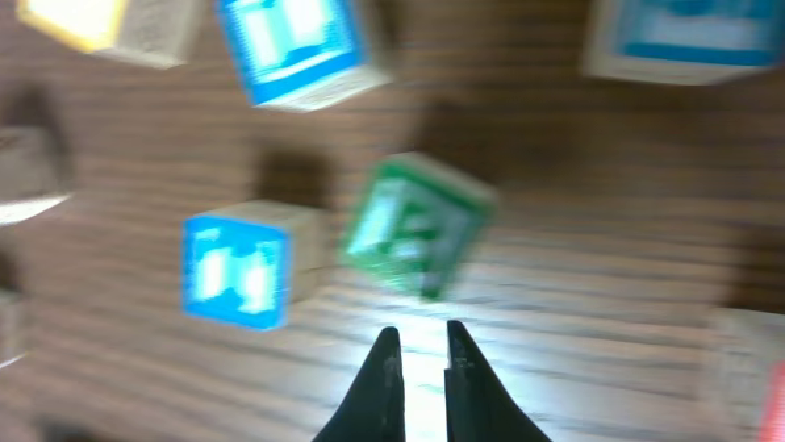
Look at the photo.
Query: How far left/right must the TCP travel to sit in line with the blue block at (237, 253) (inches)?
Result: I'd say 1.9 in left.
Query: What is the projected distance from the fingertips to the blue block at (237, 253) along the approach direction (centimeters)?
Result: About 3.2 cm, forward only.
